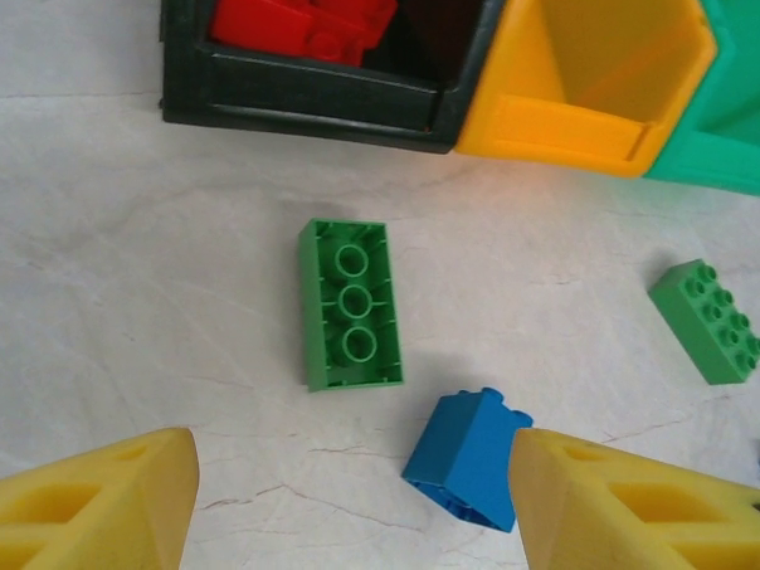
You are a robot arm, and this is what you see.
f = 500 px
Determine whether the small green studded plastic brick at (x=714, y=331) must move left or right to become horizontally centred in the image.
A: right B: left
B: left
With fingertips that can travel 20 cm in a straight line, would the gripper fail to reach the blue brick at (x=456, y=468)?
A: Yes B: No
B: No
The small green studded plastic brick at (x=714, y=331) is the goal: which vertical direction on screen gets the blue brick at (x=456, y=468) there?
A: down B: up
B: up
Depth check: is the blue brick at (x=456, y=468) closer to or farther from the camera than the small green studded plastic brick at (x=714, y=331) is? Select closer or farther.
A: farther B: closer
B: closer
